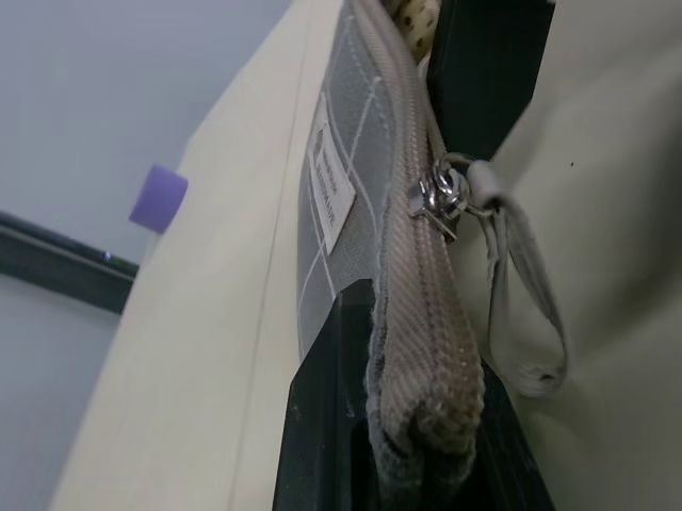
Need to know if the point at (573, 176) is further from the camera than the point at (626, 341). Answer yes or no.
yes
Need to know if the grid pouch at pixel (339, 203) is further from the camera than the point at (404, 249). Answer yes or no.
yes
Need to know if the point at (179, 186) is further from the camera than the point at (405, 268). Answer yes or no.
yes
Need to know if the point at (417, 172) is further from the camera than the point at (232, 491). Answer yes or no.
no
